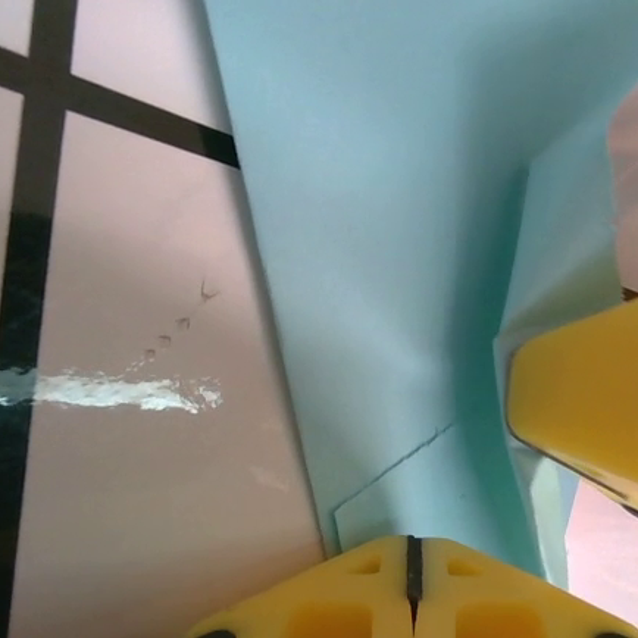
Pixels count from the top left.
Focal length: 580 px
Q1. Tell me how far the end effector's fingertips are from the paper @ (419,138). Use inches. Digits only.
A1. 2.8

